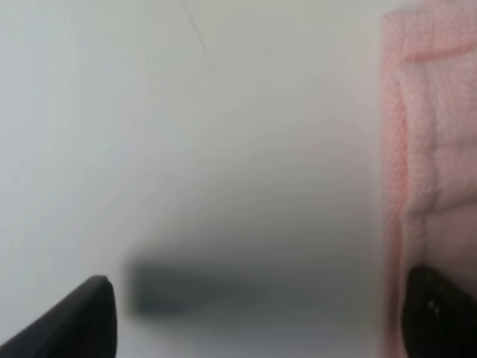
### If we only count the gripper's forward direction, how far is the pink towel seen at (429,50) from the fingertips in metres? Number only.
0.007

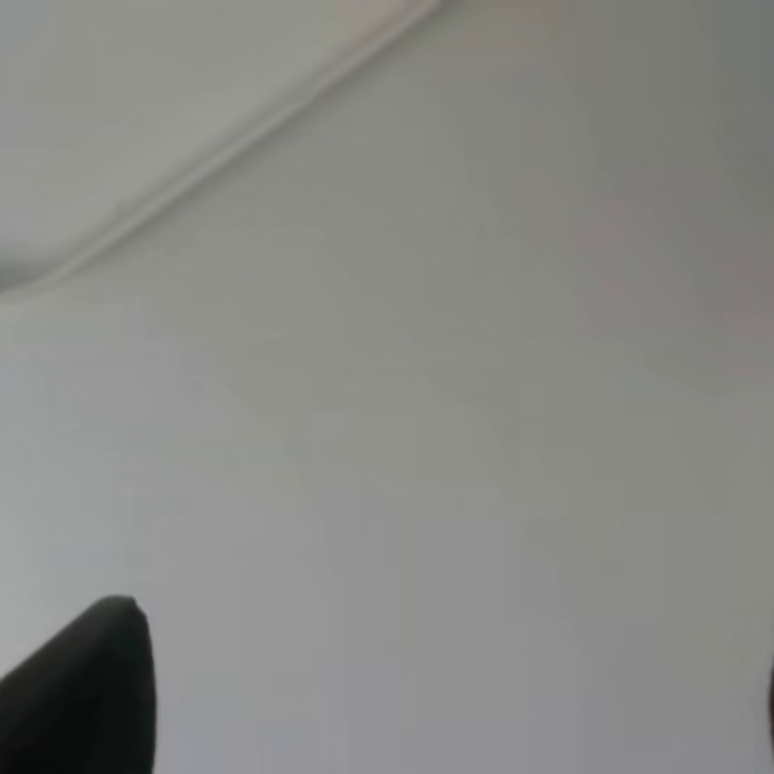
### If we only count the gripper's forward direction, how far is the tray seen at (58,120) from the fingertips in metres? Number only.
0.135

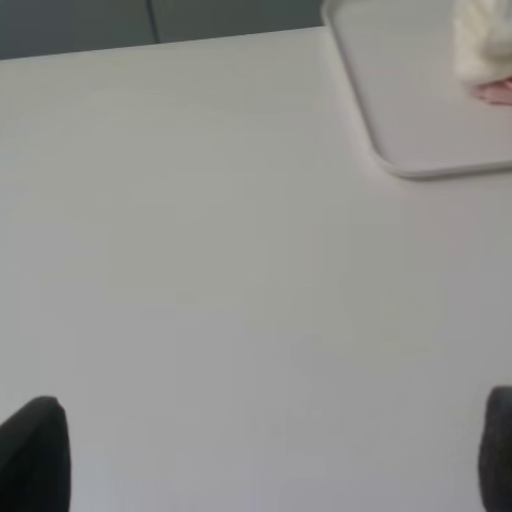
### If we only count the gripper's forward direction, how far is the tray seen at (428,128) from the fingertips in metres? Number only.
0.382

